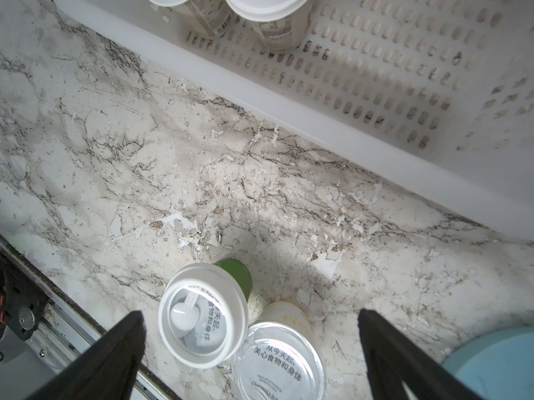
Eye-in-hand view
In the wrist view, how should the gripper be shifted to sit in line with the white perforated basket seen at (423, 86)? Measure in cm. Round it.
right: 14 cm and up: 8 cm
In the wrist view, how should the gripper be shifted to sit in line with the yogurt jar seen at (281, 18)? Measure in cm. Round it.
right: 2 cm and up: 12 cm
the depth at the yogurt jar seen at (281, 18)? Measure in cm. Round it.
15 cm
